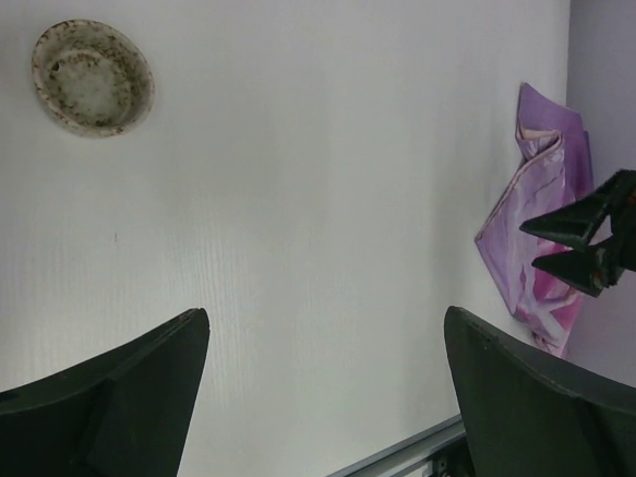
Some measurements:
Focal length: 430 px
> Is the gripper going to be short of the small speckled bowl @ column 92, row 75 even after moving 4 inches in the direction it points? (Y/N)
Y
> The gripper needs to line up with the small speckled bowl @ column 92, row 75; what side-to-side move does that take? Round it.
The side offset from the fingertips to the small speckled bowl @ column 92, row 75 works out to 7 inches left.
